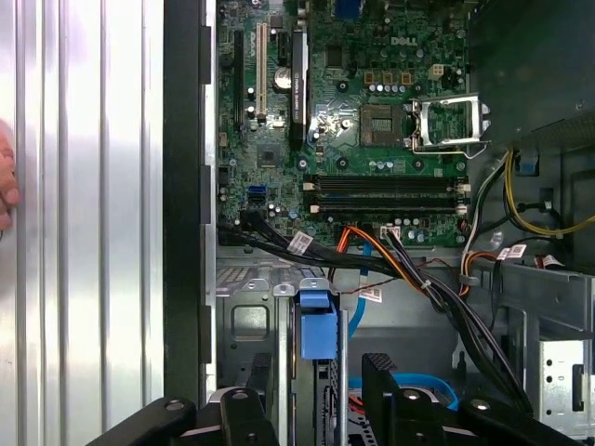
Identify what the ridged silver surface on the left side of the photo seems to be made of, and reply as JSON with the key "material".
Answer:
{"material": "metal"}
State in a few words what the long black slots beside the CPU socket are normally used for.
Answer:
Holding memory (RAM) modules
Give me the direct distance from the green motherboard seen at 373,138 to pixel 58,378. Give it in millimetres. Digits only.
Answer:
389
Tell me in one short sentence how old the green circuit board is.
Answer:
I can't tell the circuit board's age from this photo.
